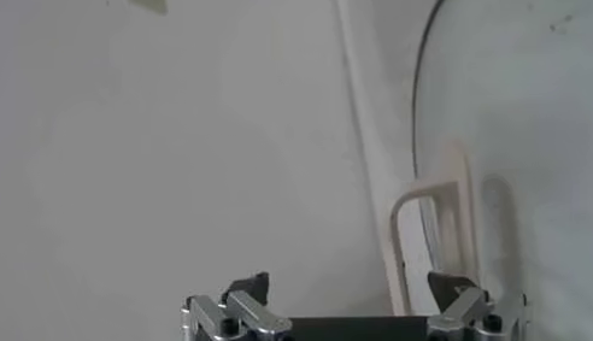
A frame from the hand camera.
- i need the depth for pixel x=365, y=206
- As far as I can tell, pixel x=365, y=206 is 63.2 centimeters from the camera.
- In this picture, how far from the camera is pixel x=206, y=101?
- Pixel x=206, y=101 is at a depth of 60.3 centimeters.
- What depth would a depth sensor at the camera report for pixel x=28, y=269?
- The camera is separated from pixel x=28, y=269 by 63.5 centimeters.
